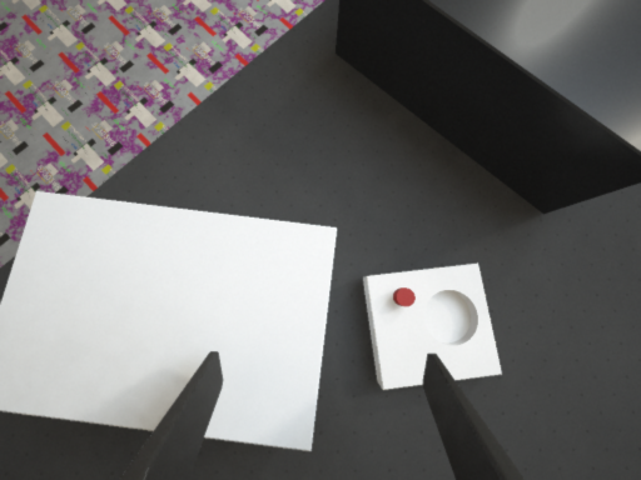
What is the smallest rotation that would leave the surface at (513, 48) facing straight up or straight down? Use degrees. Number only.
0
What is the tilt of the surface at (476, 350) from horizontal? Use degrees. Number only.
0
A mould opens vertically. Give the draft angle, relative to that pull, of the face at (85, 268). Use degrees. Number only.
90
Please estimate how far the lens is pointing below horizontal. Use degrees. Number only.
80
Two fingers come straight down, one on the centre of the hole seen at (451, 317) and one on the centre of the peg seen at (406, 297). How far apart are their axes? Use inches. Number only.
1
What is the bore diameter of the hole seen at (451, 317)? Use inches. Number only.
1
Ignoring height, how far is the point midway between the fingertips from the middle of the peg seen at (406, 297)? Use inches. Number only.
2
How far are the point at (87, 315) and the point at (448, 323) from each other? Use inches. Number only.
7
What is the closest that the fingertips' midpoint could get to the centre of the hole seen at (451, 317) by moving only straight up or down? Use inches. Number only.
3
